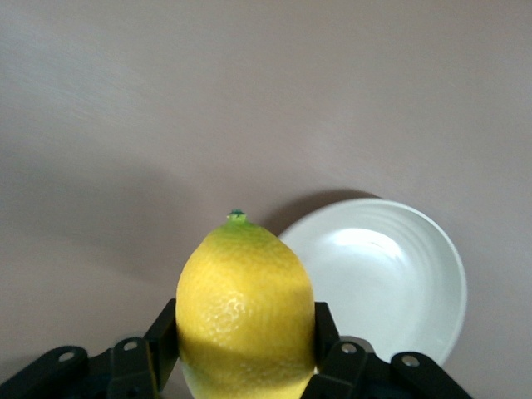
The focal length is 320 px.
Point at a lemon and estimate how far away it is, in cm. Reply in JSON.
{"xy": [244, 307], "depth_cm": 11.6}
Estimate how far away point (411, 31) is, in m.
0.261
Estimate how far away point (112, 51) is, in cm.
22.4
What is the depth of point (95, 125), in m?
0.230
